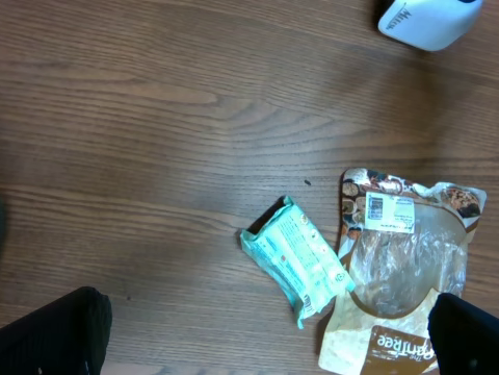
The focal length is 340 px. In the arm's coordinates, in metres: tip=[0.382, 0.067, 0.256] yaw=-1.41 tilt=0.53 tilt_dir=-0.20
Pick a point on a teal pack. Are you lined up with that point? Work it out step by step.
Teal pack: at (290, 250)
Going straight down, the gripper lands at: (215, 229)
Offset right in the image ~ 0.073 m
Offset up in the image ~ -0.019 m
Image right, in the arm's axes = (cos(yaw), sin(yaw)) = (cos(-1.41), sin(-1.41)) = (0.160, -0.987)
Image up, in the arm's axes = (-sin(yaw), cos(yaw)) = (0.987, 0.160)
Move = offset right * image right + offset up * image up = 0.073 * (0.160, -0.987) + (-0.019) * (0.987, 0.160) = (-0.007, -0.075) m
New position = tip + move = (0.382, 0.067) + (-0.007, -0.075) = (0.375, -0.008) m
Length of the move = sqrt((-0.007)**2 + (-0.075)**2) = 0.075 m
Lined up (within 0.02 m)? 0.075 >= 0.02, so no
